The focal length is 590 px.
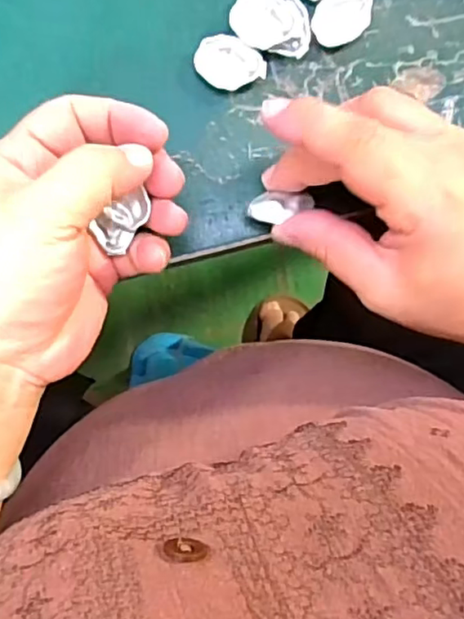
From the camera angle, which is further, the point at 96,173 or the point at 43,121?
the point at 43,121

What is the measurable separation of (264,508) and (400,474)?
0.043 metres

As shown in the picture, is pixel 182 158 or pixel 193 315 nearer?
pixel 182 158

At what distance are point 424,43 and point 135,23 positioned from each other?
0.425 feet

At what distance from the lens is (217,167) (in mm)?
280

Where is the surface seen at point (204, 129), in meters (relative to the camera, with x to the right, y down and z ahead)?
(-0.013, -0.080, 0.280)

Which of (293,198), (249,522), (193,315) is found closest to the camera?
(249,522)

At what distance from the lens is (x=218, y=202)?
279mm

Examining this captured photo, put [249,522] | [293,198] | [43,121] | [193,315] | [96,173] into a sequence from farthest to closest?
[193,315], [293,198], [43,121], [96,173], [249,522]

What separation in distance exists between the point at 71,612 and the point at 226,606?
0.042m

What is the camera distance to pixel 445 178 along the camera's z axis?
0.699 ft

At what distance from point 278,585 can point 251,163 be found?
0.617 ft

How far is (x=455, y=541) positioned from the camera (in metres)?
0.154

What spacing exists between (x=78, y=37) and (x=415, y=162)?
16.8 centimetres

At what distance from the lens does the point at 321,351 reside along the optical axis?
320 millimetres

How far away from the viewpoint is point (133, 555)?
6.37 inches

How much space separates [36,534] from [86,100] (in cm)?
16.1

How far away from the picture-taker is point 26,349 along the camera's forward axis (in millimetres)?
212

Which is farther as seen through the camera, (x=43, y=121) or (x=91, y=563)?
(x=43, y=121)

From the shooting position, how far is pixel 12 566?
0.173m

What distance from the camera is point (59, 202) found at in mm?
201

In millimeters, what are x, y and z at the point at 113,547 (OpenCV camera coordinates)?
(-35, 70, 166)

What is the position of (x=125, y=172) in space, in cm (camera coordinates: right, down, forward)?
(-3.9, -4.8, 22.0)
